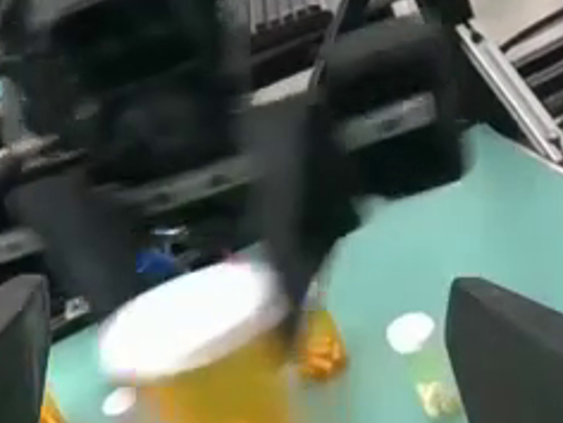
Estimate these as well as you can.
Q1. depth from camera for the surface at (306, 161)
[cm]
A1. 23.2 cm

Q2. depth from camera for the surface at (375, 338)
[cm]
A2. 55.9 cm

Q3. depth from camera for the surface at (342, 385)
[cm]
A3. 53.1 cm

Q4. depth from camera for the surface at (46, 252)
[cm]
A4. 24.1 cm

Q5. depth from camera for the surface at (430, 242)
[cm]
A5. 63.4 cm

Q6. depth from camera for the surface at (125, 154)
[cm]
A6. 25.3 cm

